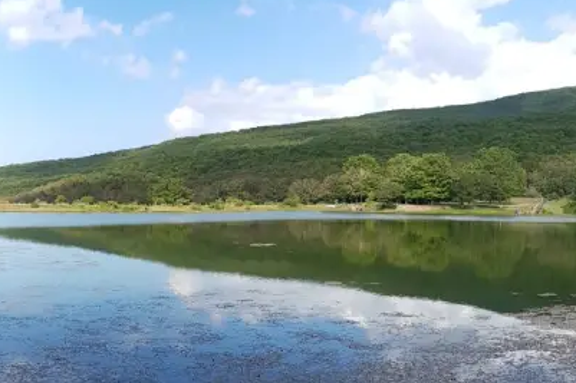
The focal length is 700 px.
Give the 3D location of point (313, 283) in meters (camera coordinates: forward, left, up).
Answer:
(40.42, -1.47, -5.39)

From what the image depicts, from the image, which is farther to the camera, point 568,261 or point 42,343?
point 568,261

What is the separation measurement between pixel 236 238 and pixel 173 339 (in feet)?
168

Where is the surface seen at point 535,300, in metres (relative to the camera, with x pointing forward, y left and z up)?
(34.60, -12.05, -5.41)

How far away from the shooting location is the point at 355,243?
234 ft

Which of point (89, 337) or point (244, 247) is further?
point (244, 247)

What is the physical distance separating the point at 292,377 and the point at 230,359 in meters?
2.88

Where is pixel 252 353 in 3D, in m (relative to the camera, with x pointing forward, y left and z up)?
(22.85, 1.20, -5.39)

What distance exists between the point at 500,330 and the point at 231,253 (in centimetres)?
3420

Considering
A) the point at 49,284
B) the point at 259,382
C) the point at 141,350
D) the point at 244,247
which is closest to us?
the point at 259,382

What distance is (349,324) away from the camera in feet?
91.6

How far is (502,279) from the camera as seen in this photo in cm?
4288

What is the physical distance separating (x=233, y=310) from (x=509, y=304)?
13.0 metres

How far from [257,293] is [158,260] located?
17.9 meters

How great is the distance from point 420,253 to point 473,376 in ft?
132

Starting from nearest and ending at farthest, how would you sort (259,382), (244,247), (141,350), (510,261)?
(259,382)
(141,350)
(510,261)
(244,247)

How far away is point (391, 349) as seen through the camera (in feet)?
77.3

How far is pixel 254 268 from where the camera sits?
1867 inches

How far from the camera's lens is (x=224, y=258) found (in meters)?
54.0

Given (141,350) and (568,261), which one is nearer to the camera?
(141,350)

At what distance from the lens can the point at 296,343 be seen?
2443 cm

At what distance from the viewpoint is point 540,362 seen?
71.8 ft

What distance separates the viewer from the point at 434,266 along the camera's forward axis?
1965 inches
